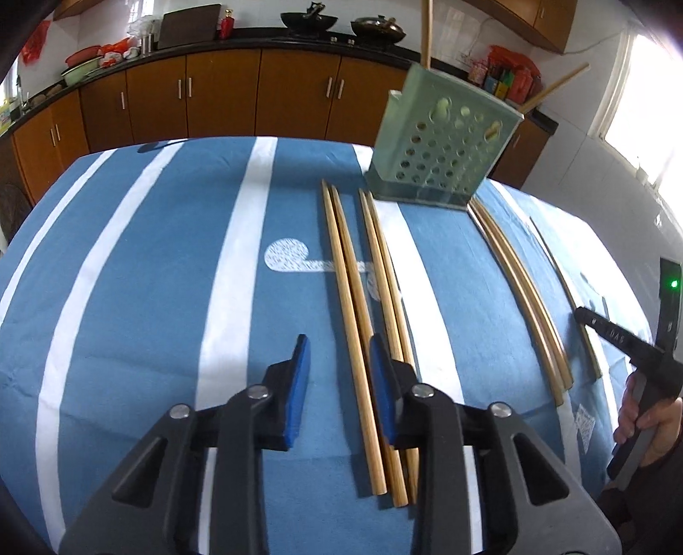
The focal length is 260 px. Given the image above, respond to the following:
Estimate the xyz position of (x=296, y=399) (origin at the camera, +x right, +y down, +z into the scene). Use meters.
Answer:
(-0.015, 0.040, 0.080)

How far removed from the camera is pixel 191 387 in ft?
0.381

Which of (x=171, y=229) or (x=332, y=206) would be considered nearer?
(x=171, y=229)

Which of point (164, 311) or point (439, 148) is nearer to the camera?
point (164, 311)

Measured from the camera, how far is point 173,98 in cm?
87.9

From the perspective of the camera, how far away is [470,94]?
0.539ft

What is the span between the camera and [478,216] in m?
0.284

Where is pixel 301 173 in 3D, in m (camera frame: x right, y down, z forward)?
(-0.042, -0.111, 0.262)

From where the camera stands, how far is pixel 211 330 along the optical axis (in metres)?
0.140

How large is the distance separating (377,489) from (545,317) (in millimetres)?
219

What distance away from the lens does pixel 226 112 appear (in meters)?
1.038

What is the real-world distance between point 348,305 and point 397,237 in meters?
0.092

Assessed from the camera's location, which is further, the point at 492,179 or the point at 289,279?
the point at 492,179

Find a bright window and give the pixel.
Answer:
(640, 115)

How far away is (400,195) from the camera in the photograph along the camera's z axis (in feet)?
0.852

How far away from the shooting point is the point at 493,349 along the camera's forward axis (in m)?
0.172

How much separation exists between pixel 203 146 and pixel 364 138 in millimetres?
1212

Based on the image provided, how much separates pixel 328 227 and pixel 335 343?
103 millimetres
